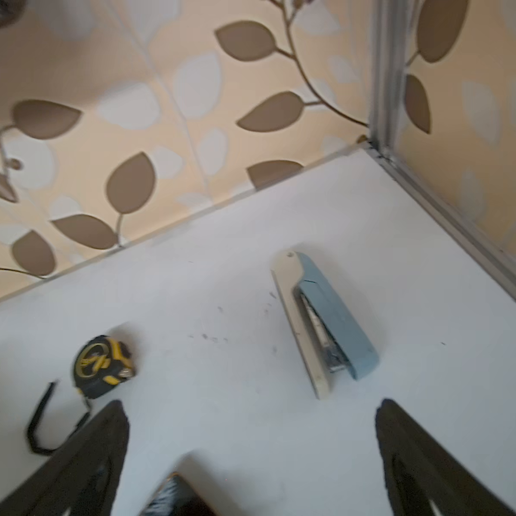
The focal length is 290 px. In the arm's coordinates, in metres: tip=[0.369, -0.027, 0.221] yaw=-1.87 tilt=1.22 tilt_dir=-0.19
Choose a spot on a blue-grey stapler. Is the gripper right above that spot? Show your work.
Blue-grey stapler: at (324, 317)
Going straight down, the gripper lands at: (315, 486)
Gap right in the picture ≈ 0.033 m
Gap up in the picture ≈ 0.124 m
Picture right, in the arm's axes = (cos(yaw), sin(yaw)) = (cos(-1.87), sin(-1.87)) = (-0.295, -0.956)
Picture up, in the arm's axes = (-sin(yaw), cos(yaw)) = (0.956, -0.295)
Move = gap right · picture right + gap up · picture up = 0.033 · (-0.295, -0.956) + 0.124 · (0.956, -0.295) = (0.109, -0.068) m
New position = tip + move = (0.369, -0.027) + (0.109, -0.068) = (0.478, -0.095) m
Length of the move = √(0.109² + (-0.068)²) = 0.128 m
Lined up (within 0.02 m)? 0.128 ≥ 0.02, so no
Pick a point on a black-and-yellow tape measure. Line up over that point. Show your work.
Black-and-yellow tape measure: at (101, 366)
Going straight down, the gripper lands at: (315, 486)
Gap right in the picture ≈ -0.228 m
Gap up in the picture ≈ 0.110 m
Picture right, in the arm's axes = (cos(yaw), sin(yaw)) = (cos(-1.87), sin(-1.87)) = (-0.295, -0.956)
Picture up, in the arm's axes = (-sin(yaw), cos(yaw)) = (0.956, -0.295)
Move = gap right · picture right + gap up · picture up = -0.228 · (-0.295, -0.956) + 0.110 · (0.956, -0.295) = (0.172, 0.186) m
New position = tip + move = (0.369, -0.027) + (0.172, 0.186) = (0.541, 0.159) m
Length of the move = √(0.172² + 0.186²) = 0.253 m
Lined up before moving (within 0.02 m)? 0.253 ≥ 0.02, so no
